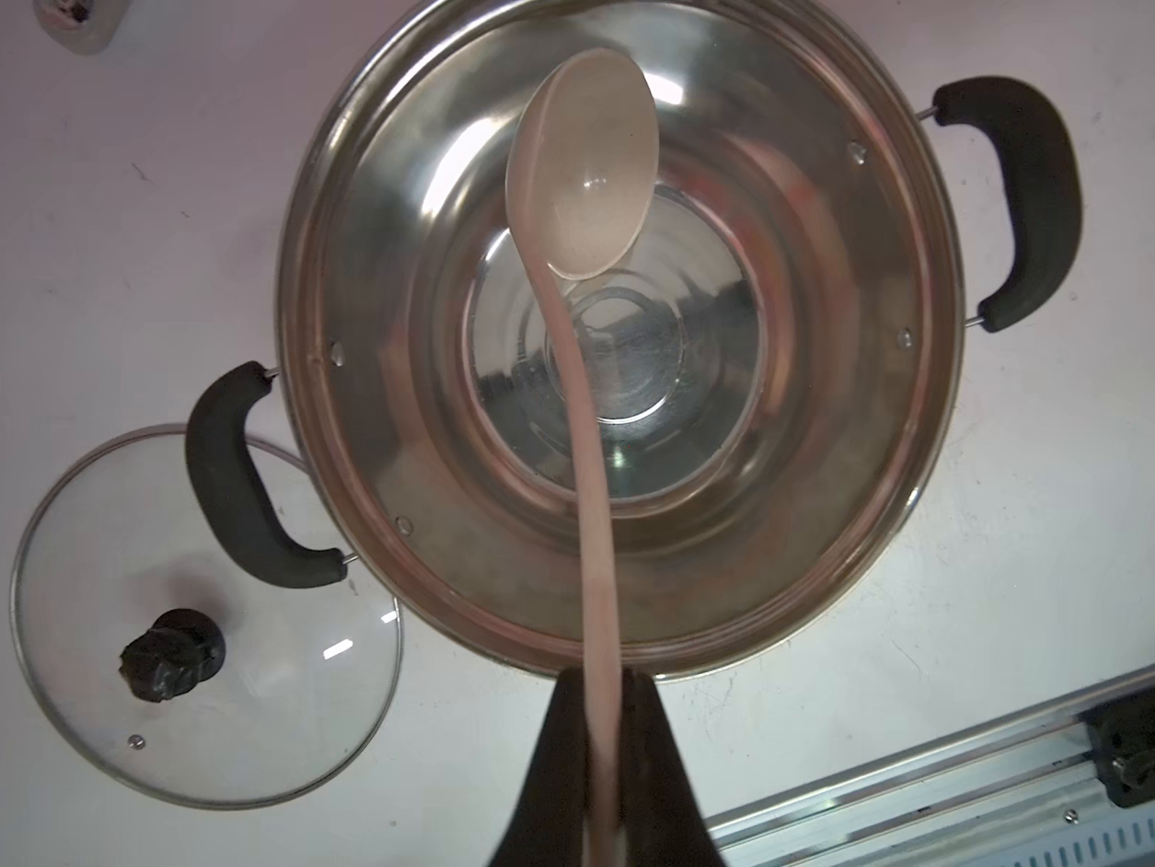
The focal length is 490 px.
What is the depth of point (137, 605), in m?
0.32
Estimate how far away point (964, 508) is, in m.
0.32
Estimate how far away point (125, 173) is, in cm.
28.3
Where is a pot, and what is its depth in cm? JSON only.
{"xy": [773, 323], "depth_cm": 30.2}
